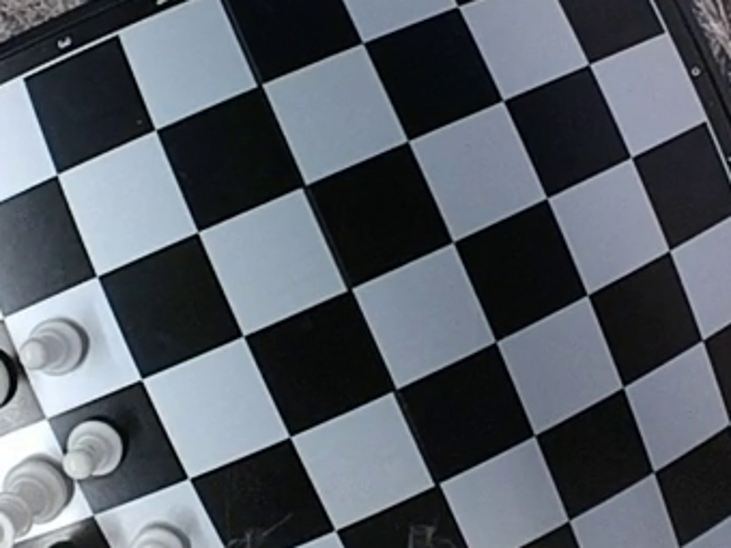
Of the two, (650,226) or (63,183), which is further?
(650,226)

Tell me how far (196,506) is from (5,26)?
0.161m

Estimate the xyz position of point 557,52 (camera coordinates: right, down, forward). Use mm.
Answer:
(59, -66, 212)

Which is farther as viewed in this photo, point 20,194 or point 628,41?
point 628,41

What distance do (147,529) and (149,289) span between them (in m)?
0.070

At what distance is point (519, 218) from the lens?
0.212 m

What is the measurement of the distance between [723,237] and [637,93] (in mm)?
55

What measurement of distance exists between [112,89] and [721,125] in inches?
7.52

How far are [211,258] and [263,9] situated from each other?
7.3cm

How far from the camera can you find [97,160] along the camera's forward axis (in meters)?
0.197

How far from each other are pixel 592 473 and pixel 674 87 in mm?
124

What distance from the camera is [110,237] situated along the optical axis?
19.8 cm

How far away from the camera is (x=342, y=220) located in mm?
205

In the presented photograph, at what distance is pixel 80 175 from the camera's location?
0.645 feet

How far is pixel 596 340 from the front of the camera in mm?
215

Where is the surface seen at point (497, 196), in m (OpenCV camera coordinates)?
(0.038, -0.022, 0.211)

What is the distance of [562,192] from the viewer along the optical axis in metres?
0.213

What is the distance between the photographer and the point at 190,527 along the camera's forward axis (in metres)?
0.202

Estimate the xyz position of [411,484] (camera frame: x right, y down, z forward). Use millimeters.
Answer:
(14, 61, 209)

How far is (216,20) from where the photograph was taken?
20.1 cm
